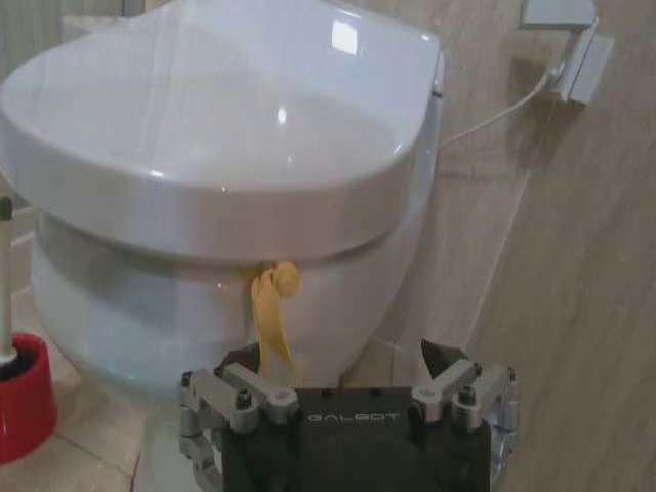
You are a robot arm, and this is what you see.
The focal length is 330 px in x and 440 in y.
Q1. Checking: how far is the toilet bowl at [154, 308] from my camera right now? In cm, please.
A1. It's about 21.3 cm away.

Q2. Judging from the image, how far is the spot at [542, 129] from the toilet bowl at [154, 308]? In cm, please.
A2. The distance is about 83.6 cm.

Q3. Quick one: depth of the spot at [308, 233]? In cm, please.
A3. The depth is 22.1 cm.

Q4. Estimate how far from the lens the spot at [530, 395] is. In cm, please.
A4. It's about 63.6 cm away.

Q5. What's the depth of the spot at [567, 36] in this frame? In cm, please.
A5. Somewhere near 69.7 cm.

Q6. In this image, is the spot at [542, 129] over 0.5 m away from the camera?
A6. Yes.

